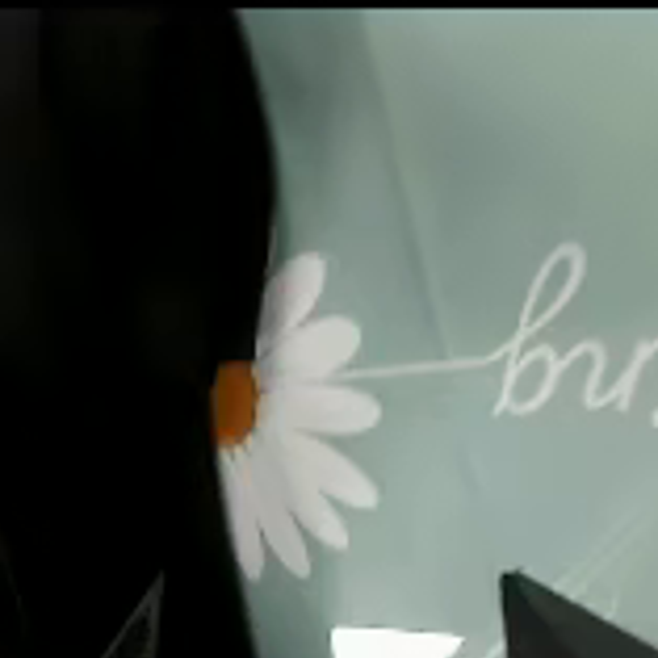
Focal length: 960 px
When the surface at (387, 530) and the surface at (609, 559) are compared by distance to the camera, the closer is the surface at (609, 559).
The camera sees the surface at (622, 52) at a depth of 0.208 metres.
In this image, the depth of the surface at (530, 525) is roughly 0.246 metres.
